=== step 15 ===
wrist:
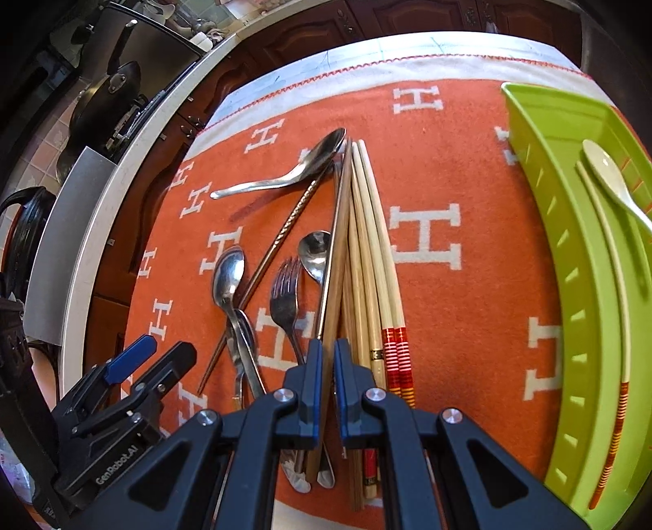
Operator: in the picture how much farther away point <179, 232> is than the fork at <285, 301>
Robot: About 4.6 inches.
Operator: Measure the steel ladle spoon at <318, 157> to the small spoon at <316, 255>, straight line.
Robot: About 3.4 inches.
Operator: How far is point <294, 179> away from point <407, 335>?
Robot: About 5.7 inches.
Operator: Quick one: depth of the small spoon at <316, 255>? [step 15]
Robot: About 6.2 inches.
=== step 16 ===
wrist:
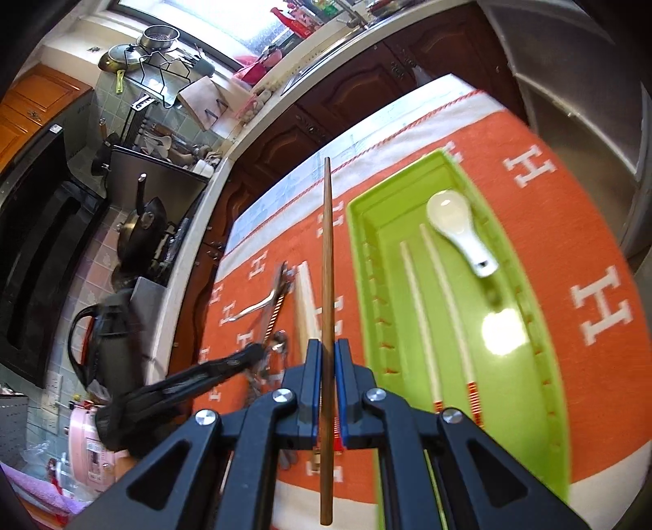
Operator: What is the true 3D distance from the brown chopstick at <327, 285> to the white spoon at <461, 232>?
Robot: About 5.0 inches.
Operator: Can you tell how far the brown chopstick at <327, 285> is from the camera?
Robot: About 5.5 inches.
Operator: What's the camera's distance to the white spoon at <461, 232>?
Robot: About 7.2 inches.
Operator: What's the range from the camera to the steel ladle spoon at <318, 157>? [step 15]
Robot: About 7.2 inches.
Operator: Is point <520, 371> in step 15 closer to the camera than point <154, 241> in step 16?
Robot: Yes.
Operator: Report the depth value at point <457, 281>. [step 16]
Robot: About 7.2 inches.
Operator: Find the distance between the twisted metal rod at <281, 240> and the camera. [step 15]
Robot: About 7.2 inches.
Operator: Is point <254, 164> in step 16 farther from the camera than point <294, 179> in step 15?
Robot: Yes.
